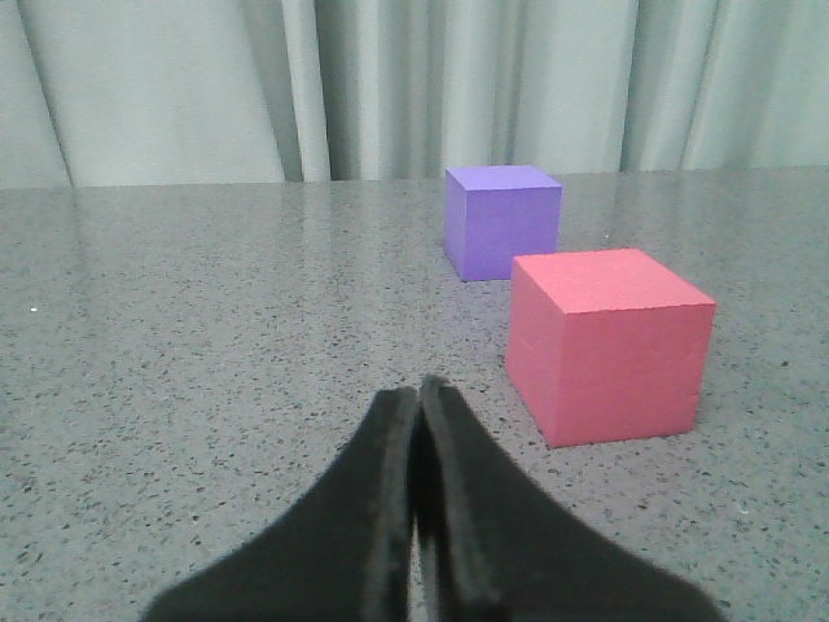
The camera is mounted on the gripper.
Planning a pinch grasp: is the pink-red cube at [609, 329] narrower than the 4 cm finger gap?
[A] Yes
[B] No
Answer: B
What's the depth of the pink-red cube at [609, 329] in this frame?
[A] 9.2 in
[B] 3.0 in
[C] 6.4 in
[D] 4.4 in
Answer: A
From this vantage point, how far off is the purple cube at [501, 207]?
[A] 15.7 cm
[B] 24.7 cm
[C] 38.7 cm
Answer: C
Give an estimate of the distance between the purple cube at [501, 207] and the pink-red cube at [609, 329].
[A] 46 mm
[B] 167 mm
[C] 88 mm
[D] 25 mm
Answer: B
